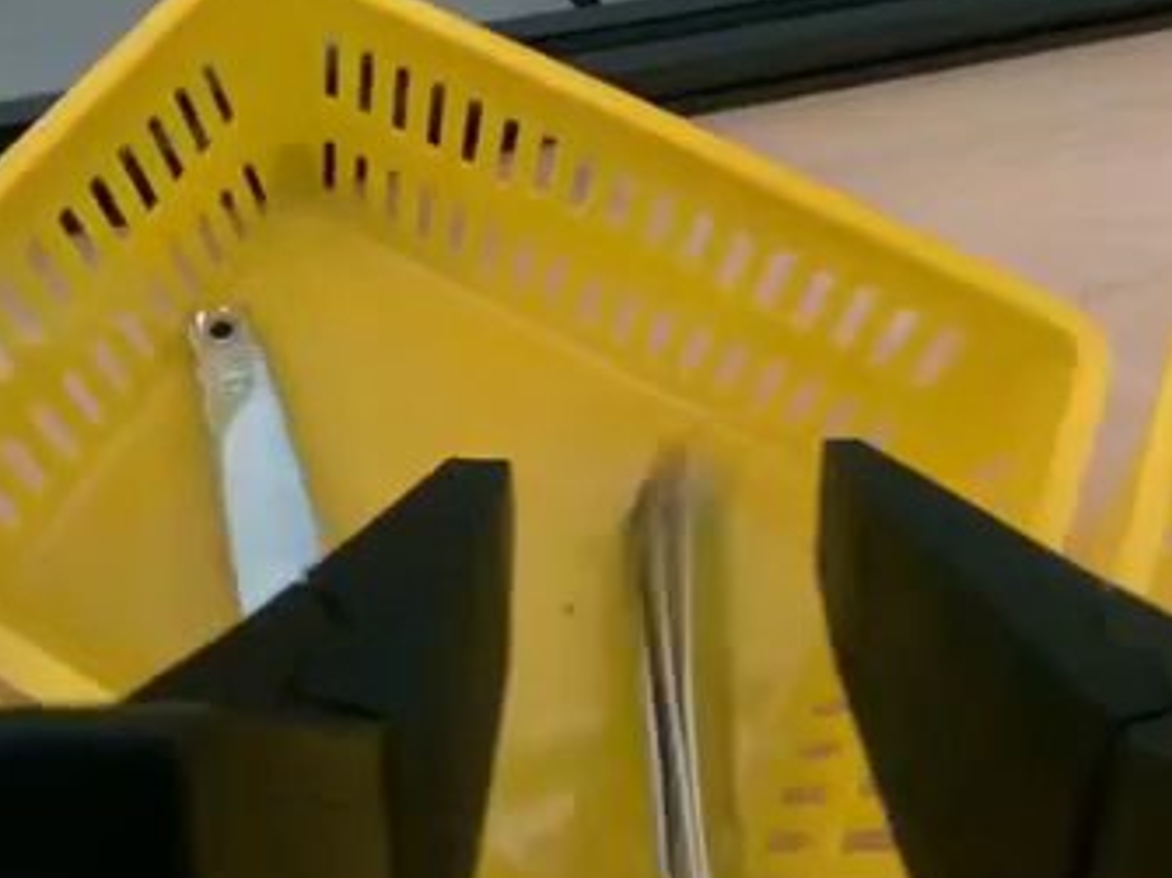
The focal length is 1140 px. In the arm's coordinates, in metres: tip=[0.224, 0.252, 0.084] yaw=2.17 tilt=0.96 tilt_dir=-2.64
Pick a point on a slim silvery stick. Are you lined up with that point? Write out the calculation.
Slim silvery stick: pixel (666, 655)
Spot straight below the gripper: (544, 706)
Offset right in the image: about 0.019 m
Offset up in the image: about 0.007 m
Image right, in the arm's axes = (cos(yaw), sin(yaw)) = (cos(2.17), sin(2.17)) = (-0.564, 0.826)
Image up, in the arm's axes = (-sin(yaw), cos(yaw)) = (-0.826, -0.564)
Move = offset right * image right + offset up * image up = 0.019 * (-0.564, 0.826) + 0.007 * (-0.826, -0.564) = (-0.016, 0.012) m
Target = tip + move = (0.224, 0.252) + (-0.016, 0.012) = (0.208, 0.264) m
Distance to move = sqrt((-0.016)^2 + 0.012^2) = 0.02000 m
Lined up (within 0.02 m)? 0.02000 >= 0.02, so no
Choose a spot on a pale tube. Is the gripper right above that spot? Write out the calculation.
Pale tube: pixel (257, 480)
Spot straight below the gripper: (544, 706)
Offset right in the image: about -0.048 m
Offset up in the image: about 0.032 m
Image right, in the arm's axes = (cos(yaw), sin(yaw)) = (cos(2.17), sin(2.17)) = (-0.564, 0.826)
Image up, in the arm's axes = (-sin(yaw), cos(yaw)) = (-0.826, -0.564)
Move = offset right * image right + offset up * image up = -0.048 * (-0.564, 0.826) + 0.032 * (-0.826, -0.564) = (0.001, -0.058) m
Target = tip + move = (0.224, 0.252) + (0.001, -0.058) = (0.225, 0.194) m
Distance to move = sqrt(0.001^2 + (-0.058)^2) = 0.058 m
Lined up (within 0.02 m)? 0.058 >= 0.02, so no
